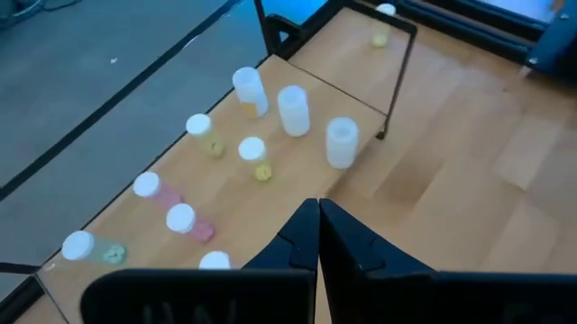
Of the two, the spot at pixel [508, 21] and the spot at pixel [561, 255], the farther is the spot at pixel [508, 21].
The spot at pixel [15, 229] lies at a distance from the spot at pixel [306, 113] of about 1.709 metres.
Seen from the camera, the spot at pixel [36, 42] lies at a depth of 1.985 metres.
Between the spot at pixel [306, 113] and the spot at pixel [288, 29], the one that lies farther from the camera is the spot at pixel [288, 29].
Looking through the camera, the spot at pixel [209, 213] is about 0.335 metres away.
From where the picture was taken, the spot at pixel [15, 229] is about 1.363 metres away.
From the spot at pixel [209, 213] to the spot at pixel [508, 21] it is 0.522 metres.
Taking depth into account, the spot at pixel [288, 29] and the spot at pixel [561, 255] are 0.469 metres apart.
